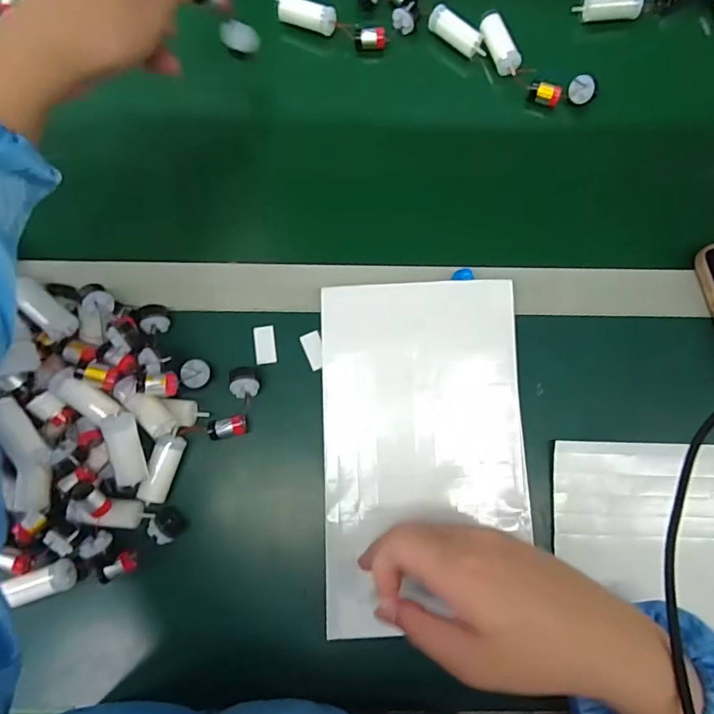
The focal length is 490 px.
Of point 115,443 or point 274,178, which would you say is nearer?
point 115,443

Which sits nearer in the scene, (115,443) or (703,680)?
(703,680)

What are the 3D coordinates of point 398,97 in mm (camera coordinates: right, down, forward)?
(48, -293, 559)

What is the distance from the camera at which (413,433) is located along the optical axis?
0.38 m

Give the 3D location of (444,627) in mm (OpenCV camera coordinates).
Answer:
(48, 147, 257)

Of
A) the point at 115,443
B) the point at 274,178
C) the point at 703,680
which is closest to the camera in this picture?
the point at 703,680

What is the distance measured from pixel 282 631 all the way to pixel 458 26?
0.53 metres

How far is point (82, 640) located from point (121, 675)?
37mm

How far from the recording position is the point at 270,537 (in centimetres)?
37.1

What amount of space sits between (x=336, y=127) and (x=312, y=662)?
1.812 ft

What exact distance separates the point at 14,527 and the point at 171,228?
0.34 meters

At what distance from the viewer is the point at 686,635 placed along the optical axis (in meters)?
0.27

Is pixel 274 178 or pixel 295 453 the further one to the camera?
pixel 274 178

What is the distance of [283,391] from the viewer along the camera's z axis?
1.276 feet

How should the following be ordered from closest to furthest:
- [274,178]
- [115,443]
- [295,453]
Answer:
[115,443], [295,453], [274,178]

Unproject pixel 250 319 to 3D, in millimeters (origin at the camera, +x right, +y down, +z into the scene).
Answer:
(-85, -29, 402)

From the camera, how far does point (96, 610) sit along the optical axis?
35.9 cm

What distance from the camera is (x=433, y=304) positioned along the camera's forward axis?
38.5 centimetres

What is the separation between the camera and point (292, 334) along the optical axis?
39.6 centimetres

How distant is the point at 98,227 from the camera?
50.7cm

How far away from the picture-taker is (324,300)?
381mm

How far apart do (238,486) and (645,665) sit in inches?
11.22
